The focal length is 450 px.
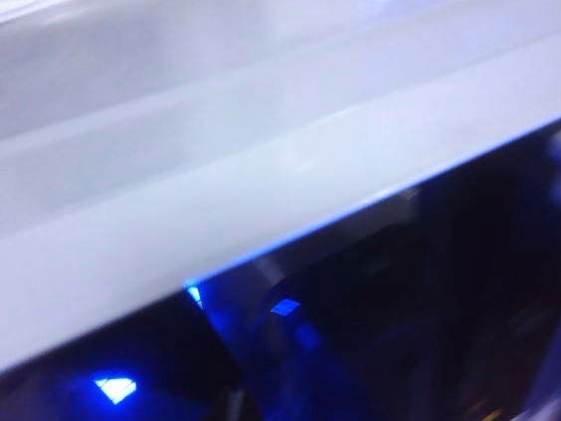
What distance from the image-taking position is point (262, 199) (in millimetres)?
85

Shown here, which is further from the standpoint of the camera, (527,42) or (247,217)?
(527,42)

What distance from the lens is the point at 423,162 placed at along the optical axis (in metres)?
0.088

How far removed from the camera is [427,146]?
91mm

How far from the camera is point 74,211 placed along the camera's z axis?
0.088 metres

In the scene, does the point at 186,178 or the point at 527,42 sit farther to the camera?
the point at 527,42

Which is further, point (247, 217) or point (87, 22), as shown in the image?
point (87, 22)

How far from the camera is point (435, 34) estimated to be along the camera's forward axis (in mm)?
130

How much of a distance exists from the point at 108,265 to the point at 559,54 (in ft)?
0.377

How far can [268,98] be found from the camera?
0.372 feet

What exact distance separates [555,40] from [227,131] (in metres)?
0.089

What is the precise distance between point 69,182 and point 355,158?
0.060 metres

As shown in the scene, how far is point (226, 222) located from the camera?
8.1 cm

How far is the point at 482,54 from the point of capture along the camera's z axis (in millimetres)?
117

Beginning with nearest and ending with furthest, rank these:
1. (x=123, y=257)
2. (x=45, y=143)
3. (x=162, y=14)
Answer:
1. (x=123, y=257)
2. (x=45, y=143)
3. (x=162, y=14)

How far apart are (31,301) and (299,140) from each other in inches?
2.31

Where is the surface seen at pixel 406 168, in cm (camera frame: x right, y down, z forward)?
(2.4, -0.8, 8.7)

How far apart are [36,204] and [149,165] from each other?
0.077ft

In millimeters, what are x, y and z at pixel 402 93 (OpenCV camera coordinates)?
(29, -28, 107)

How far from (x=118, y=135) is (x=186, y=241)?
0.142 feet

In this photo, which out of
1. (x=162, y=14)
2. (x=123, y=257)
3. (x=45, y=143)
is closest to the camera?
(x=123, y=257)

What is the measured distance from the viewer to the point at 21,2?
214mm

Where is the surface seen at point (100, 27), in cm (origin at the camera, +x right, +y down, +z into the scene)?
(-6.9, -7.0, 17.4)
